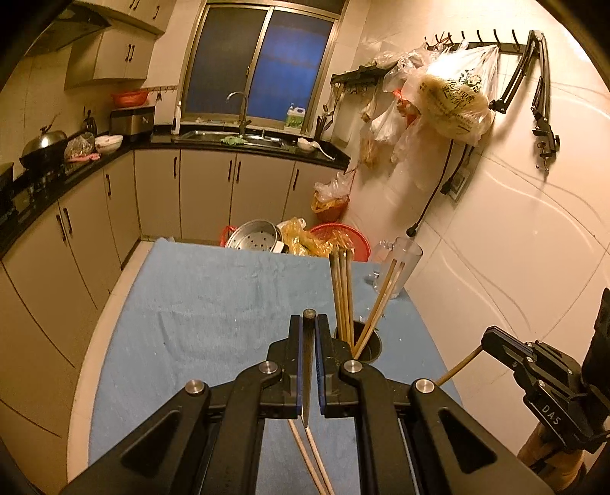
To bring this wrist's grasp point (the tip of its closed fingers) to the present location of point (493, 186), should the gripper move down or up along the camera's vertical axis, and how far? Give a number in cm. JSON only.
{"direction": "up", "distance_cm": 23.0}

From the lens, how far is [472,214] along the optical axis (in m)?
0.52

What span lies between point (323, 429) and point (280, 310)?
0.819ft

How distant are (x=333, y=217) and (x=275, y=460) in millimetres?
1326

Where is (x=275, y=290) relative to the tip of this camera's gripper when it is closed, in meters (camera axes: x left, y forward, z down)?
(0.065, 0.379, 0.030)

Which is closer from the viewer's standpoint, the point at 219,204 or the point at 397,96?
the point at 397,96

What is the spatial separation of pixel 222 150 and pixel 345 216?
2.787ft

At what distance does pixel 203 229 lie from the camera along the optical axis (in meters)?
1.55

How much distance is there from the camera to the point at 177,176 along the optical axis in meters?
1.26

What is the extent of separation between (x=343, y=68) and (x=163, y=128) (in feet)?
5.03

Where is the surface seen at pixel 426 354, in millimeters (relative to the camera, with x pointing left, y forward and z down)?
(-281, 457, 216)

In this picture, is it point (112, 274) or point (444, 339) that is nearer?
point (444, 339)

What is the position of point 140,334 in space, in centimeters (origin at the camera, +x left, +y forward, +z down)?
(29.2, 32.7, 13.0)

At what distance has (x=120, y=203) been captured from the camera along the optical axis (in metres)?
1.07

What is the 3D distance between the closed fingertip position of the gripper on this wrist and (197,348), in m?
0.31

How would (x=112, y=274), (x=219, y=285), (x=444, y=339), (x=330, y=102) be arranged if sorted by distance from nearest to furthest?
(x=219, y=285) < (x=444, y=339) < (x=112, y=274) < (x=330, y=102)

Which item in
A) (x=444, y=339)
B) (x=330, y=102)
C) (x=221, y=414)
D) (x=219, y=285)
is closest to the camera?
(x=221, y=414)

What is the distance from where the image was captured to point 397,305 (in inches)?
22.47

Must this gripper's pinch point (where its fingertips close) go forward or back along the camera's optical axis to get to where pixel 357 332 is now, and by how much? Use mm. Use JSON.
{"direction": "forward", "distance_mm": 238}

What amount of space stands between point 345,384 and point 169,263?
525 millimetres

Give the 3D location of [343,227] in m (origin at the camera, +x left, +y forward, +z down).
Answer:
(-0.175, 1.045, -0.153)

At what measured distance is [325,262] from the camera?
638 millimetres

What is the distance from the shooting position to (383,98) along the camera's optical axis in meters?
0.94

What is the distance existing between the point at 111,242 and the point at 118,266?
0.20 meters

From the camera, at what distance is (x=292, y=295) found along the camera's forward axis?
0.51 metres

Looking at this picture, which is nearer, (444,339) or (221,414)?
(221,414)

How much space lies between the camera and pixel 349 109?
135.0cm
